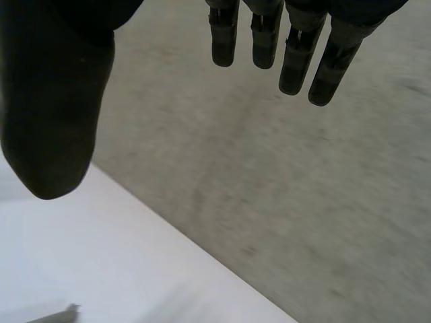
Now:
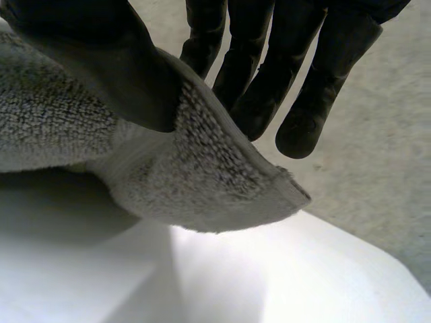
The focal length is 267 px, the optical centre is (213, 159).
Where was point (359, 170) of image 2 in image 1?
[381, 306]
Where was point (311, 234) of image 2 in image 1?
out of view
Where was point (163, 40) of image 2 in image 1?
[193, 134]
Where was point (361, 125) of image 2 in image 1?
[387, 259]
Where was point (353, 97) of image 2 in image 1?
[380, 228]
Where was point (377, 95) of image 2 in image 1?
[406, 233]
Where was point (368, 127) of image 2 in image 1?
[394, 263]
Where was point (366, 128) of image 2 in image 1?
[391, 264]
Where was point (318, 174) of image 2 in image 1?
[335, 300]
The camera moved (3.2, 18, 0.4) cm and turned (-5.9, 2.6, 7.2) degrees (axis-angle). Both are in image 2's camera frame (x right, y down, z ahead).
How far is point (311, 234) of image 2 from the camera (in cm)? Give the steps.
Same point in image 1: out of view, so can't triangulate
Depth by eye ≈ 51.4 cm
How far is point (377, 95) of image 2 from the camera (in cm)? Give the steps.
Same point in image 1: (406, 233)
Lens distortion: small
Corrected for the turn = (406, 233) rotated by (5.9, -2.6, -7.2) degrees = (391, 180)
Disparity in y = 180 − 95 = 85 px
Pixels from centre = 180 − 159 = 21 px
Depth = (focal length × move down − pixels from centre × move ahead) / disparity = (267 × 18 − 21 × 0.4) / 85 = (4806 − 8.4) / 85 = 4797.6 / 85 = 56.4 cm
